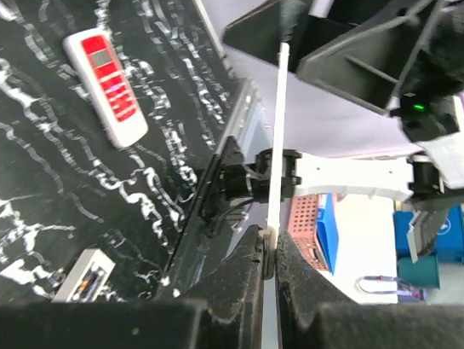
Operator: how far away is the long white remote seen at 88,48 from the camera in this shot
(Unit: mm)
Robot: 403
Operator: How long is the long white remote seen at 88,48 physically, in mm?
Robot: 133
